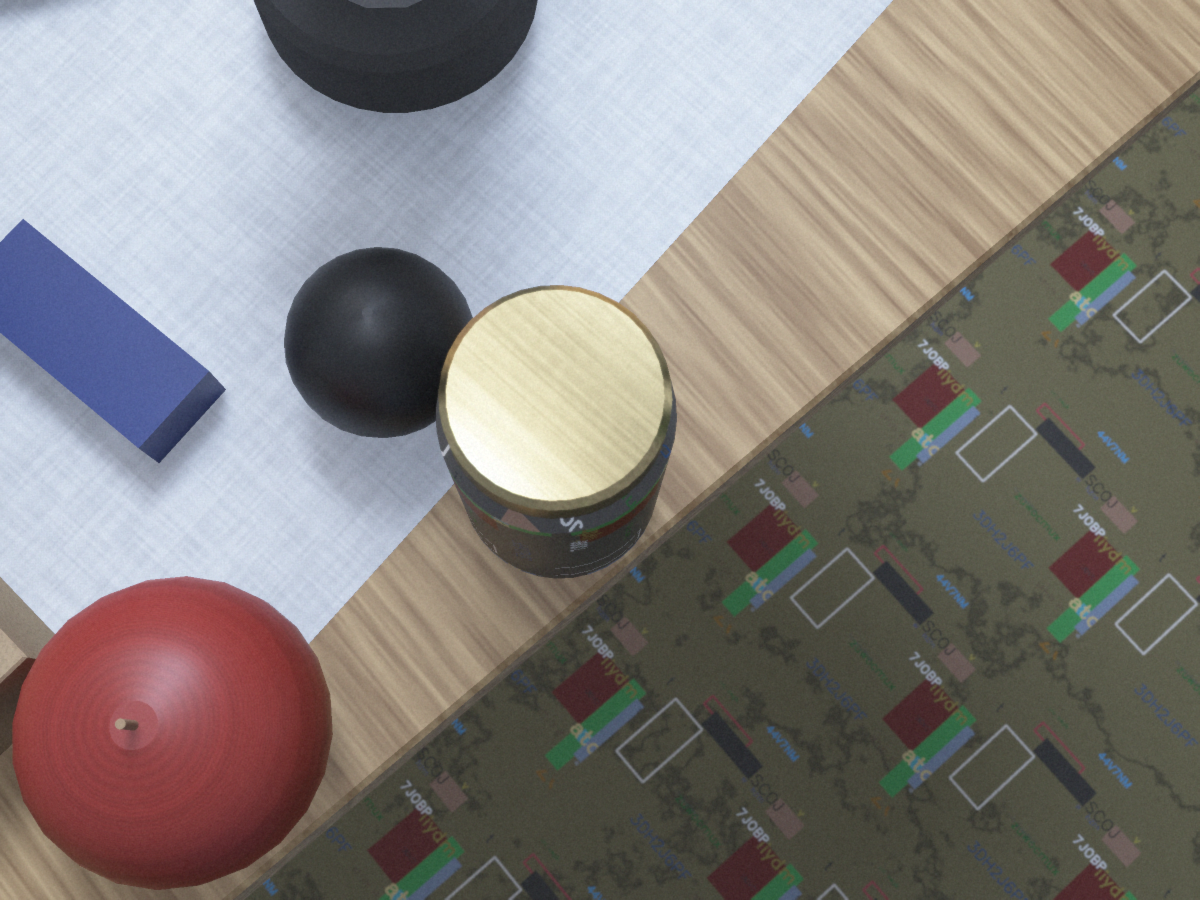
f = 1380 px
How far is the jar at (x=557, y=428) from me, looking through this camera? Answer in centimeters. -> 32.5 cm
please estimate depth for the ball at (x=374, y=340)
Answer in centimeters. -> 38.3 cm
What's the range from the camera to the block at (x=99, y=345)? Answer in centimeters. -> 41.8 cm
Let me check the distance from the ball at (x=374, y=340) to the jar at (x=557, y=428). Answer in centimeters. -> 8.3 cm
depth of the surface at (x=503, y=368)
Answer in centimeters. -> 32.8 cm
